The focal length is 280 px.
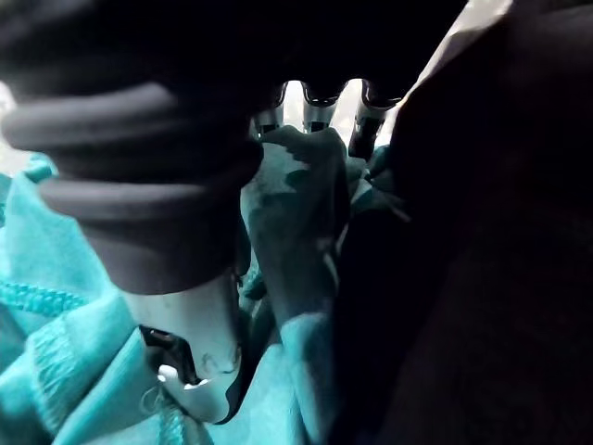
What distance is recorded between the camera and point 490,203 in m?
0.084

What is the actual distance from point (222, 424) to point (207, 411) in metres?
0.012

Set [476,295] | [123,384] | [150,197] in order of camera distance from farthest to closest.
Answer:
1. [476,295]
2. [123,384]
3. [150,197]

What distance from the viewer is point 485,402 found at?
0.074 meters

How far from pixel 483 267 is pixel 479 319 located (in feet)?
0.060

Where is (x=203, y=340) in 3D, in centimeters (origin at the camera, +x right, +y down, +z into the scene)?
(-2.0, 2.6, 6.7)

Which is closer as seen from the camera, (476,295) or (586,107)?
(586,107)

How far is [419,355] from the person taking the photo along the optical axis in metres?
0.080

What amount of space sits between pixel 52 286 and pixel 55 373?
31mm

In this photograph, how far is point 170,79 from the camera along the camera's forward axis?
0.111 feet

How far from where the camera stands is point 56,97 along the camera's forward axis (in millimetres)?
43

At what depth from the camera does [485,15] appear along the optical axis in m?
0.122

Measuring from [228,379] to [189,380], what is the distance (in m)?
0.010

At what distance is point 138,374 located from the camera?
76mm

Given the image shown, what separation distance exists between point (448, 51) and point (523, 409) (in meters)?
0.123

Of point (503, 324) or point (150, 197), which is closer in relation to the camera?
point (150, 197)

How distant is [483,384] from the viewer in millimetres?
82

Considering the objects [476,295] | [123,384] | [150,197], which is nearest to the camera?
[150,197]

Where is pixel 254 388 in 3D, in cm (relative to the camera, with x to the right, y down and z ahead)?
(-1.0, 4.6, 8.2)

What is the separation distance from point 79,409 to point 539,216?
12.2 cm

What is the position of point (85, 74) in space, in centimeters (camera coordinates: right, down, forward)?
(-2.9, -2.2, 3.9)

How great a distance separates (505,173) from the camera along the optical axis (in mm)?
77
